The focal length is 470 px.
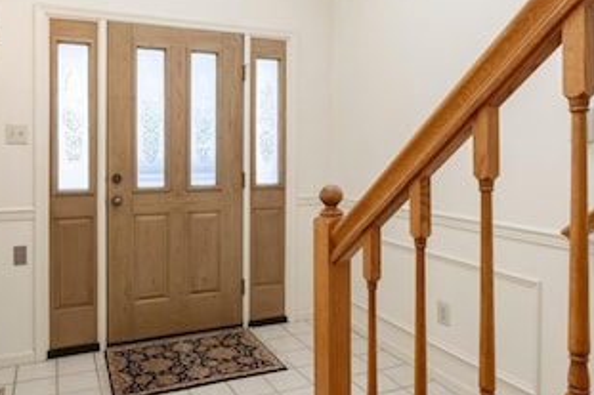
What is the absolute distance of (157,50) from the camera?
291cm

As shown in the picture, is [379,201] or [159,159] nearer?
[379,201]

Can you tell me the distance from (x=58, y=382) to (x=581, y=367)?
2591 mm

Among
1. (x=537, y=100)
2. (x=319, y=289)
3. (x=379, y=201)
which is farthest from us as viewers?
(x=537, y=100)

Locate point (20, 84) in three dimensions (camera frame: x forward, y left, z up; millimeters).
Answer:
(2573, 1623, 662)

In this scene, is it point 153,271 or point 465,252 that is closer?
point 465,252

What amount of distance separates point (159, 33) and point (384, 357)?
8.04 feet

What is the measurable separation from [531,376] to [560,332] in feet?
0.83

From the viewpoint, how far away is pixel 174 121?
302cm

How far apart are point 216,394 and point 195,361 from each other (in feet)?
1.26

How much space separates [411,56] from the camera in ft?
8.87

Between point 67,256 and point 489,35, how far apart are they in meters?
2.64

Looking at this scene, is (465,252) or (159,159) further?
(159,159)

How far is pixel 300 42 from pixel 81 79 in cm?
154

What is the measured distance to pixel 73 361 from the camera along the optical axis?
2.80m

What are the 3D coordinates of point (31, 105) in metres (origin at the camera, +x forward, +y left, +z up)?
(2.62, 1.57, 0.55)

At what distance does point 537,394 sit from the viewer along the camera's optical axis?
214 cm

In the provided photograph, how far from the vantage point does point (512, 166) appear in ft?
7.17

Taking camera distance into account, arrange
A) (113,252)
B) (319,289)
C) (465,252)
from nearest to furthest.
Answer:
(319,289)
(465,252)
(113,252)

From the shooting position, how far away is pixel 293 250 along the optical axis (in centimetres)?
349

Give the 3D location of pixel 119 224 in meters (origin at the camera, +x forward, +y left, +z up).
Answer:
(2.94, 1.14, -0.16)

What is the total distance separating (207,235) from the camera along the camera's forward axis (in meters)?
3.21

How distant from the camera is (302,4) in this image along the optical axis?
3.35 m
